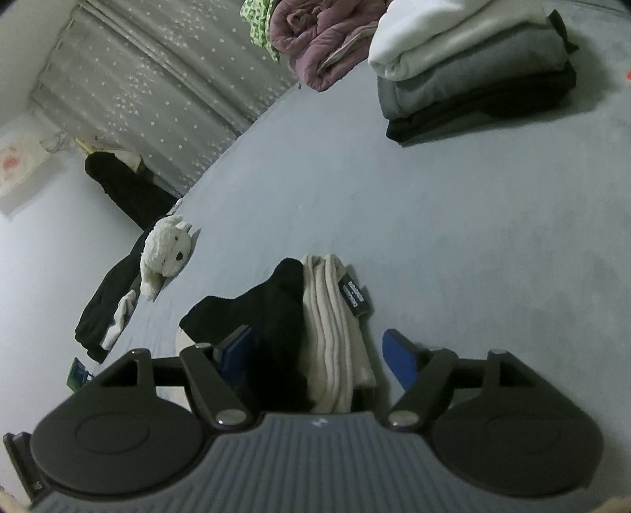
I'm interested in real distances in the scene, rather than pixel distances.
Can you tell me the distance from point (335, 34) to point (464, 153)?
0.669m

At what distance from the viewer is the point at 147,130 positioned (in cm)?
206.5

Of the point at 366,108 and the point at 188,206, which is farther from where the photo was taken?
the point at 188,206

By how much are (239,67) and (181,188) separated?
1233mm

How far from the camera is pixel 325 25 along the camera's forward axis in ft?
2.018

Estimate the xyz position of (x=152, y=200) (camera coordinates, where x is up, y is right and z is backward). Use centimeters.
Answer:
(55.2, -148.8, -229.5)

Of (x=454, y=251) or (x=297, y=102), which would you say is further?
(x=297, y=102)

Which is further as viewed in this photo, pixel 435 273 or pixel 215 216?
pixel 215 216

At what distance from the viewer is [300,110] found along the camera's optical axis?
0.753 meters

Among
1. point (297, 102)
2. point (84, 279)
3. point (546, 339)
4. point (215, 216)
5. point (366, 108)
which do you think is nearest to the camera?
point (546, 339)

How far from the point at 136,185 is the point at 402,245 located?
8.759 ft

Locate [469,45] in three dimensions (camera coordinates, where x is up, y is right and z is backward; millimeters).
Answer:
(170, 119, -162)

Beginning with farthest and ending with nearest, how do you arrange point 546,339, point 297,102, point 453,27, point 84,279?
point 84,279 → point 297,102 → point 453,27 → point 546,339

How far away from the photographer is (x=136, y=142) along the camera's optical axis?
2115 millimetres

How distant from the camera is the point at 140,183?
221.5 centimetres

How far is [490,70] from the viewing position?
162 millimetres

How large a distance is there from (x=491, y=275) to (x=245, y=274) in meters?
0.295

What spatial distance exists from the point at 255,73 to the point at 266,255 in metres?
2.176

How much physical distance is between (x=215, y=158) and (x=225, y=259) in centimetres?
220.6

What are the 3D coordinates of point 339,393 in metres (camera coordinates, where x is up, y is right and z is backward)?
(-0.063, 0.010, -0.132)

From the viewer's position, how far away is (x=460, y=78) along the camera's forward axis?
0.610 ft

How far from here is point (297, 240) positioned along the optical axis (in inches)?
12.85

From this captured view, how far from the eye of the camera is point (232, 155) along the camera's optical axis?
1.113 meters
